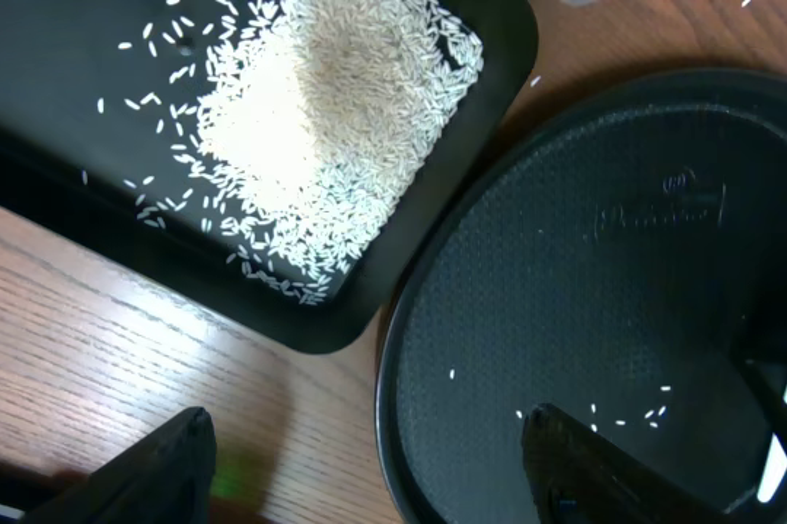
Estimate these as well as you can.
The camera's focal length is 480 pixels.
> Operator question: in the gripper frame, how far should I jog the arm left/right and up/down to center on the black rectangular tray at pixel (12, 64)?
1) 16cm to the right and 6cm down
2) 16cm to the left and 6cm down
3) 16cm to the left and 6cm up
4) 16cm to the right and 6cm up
3
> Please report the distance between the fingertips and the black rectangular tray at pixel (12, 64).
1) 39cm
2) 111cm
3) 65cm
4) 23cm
4
